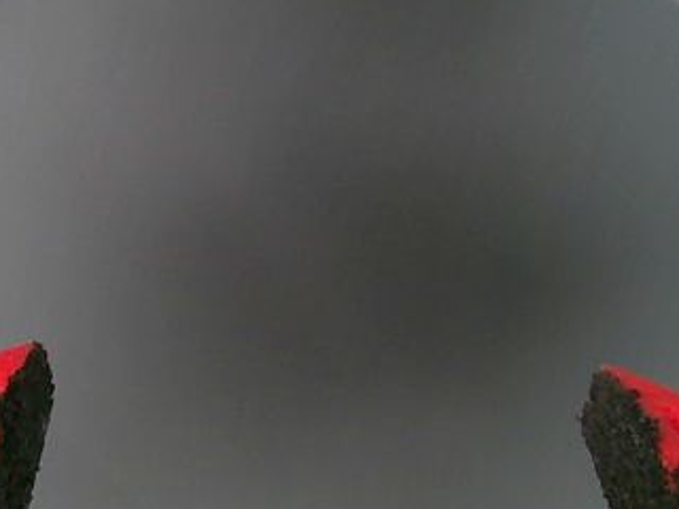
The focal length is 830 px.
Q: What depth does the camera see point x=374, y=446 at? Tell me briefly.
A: 184 millimeters.
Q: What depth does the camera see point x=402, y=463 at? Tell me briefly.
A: 187 millimeters.
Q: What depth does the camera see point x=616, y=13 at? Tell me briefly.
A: 151 millimeters.
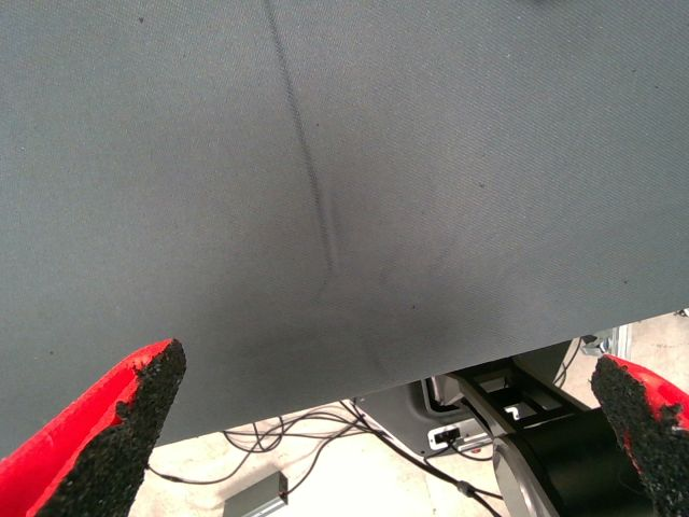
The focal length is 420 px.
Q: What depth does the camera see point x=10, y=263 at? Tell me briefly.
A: 157 millimeters.
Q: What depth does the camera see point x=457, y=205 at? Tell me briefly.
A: 175 millimeters.
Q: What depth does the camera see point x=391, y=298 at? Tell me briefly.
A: 183 millimeters.
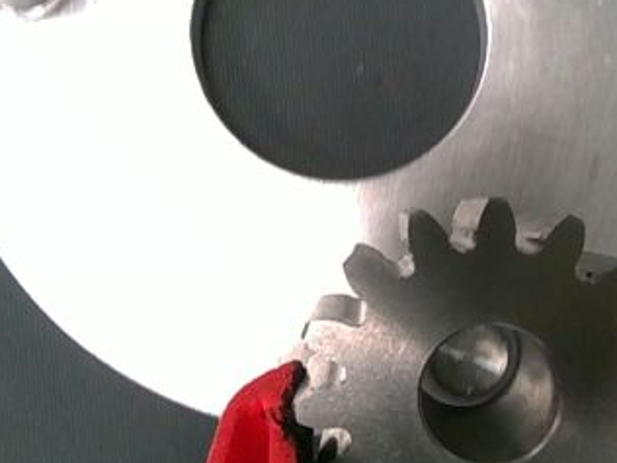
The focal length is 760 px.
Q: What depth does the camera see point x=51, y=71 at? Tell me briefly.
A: 127 millimeters.
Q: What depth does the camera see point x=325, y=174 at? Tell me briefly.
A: 131 millimeters.
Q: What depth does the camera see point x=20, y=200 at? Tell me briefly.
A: 129 millimeters.
